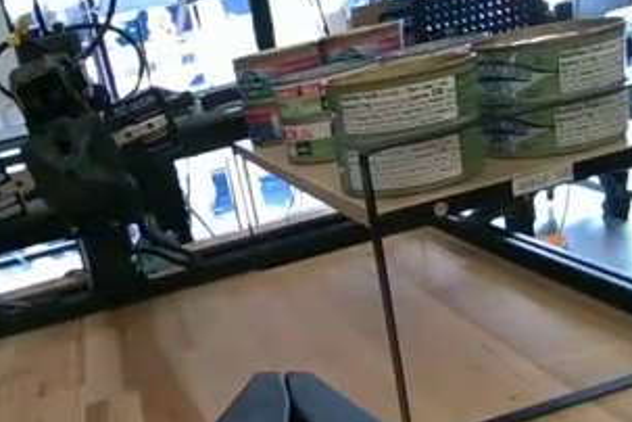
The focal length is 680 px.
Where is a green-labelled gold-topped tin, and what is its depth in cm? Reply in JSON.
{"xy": [393, 101], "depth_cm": 35.7}
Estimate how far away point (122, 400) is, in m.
0.541
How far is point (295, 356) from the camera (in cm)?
54.6
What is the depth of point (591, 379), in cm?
42.6
